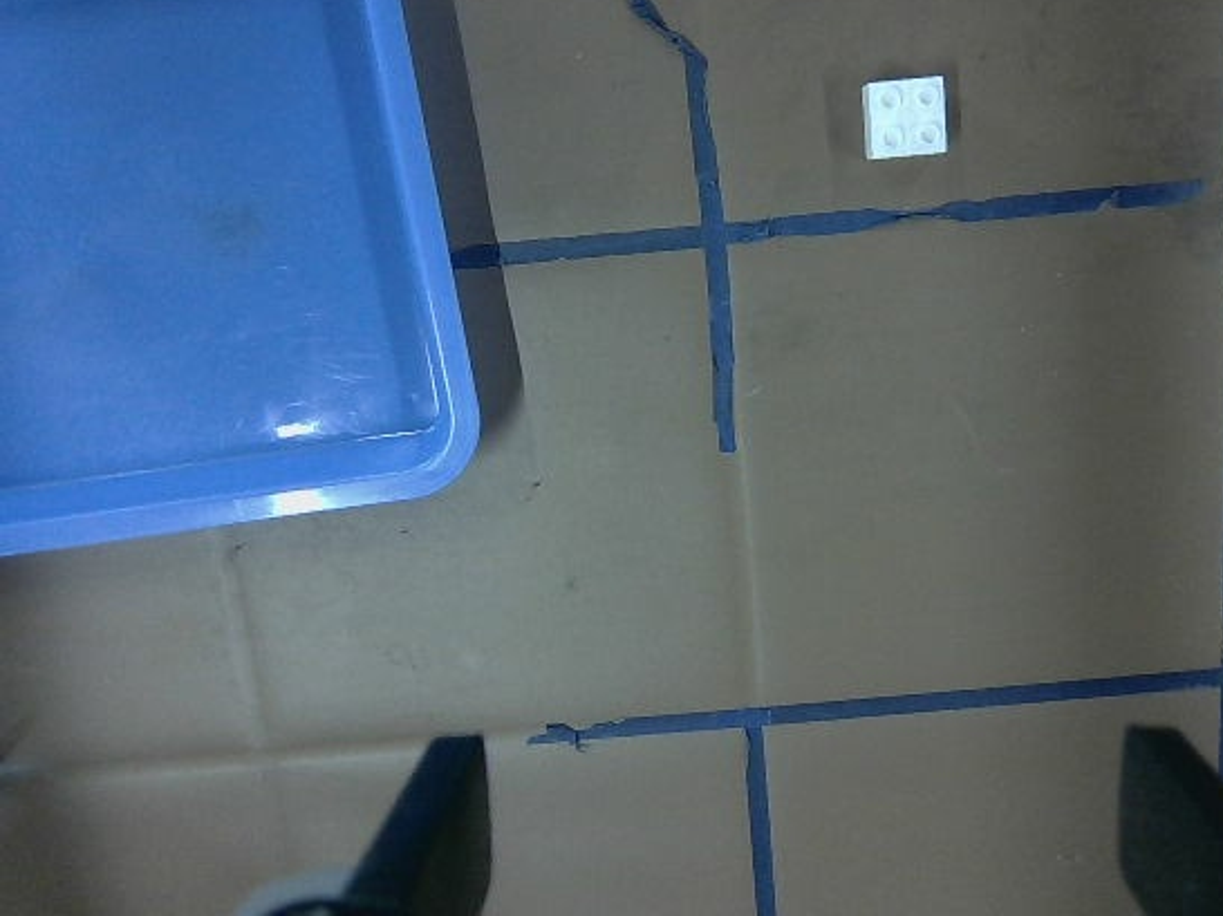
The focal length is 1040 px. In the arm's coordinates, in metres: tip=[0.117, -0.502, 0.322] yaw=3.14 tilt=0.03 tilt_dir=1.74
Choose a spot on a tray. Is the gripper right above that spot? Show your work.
Tray: at (227, 509)
Going straight down, the gripper lands at: (744, 401)
Gap right in the image ≈ -0.234 m
Gap up in the image ≈ -0.038 m
Image right, in the arm's axes = (cos(yaw), sin(yaw)) = (cos(3.14), sin(3.14)) = (-1.000, 0.002)
Image up, in the arm's axes = (-sin(yaw), cos(yaw)) = (-0.002, -1.000)
Move = gap right · image right + gap up · image up = -0.234 · (-1.000, 0.002) + (-0.038) · (-0.002, -1.000) = (0.234, 0.038) m
Goal = tip + move = (0.117, -0.502) + (0.234, 0.038) = (0.351, -0.464) m
Distance to move = √(0.234² + 0.038²) = 0.237 m
Lined up (within 0.02 m)? 0.237 ≥ 0.02, so no
